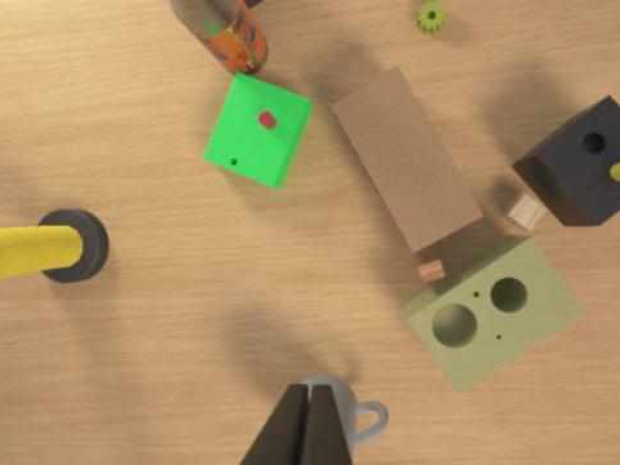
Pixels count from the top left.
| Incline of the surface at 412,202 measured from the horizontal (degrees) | 0 deg |
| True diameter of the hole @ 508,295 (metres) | 0.03m |
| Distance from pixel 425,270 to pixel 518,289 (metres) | 0.10m |
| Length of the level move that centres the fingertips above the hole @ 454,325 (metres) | 0.10m |
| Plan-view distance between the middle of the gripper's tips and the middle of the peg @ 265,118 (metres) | 0.19m |
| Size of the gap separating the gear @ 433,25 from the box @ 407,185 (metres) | 0.06m |
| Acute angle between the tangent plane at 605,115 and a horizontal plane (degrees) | 0 deg |
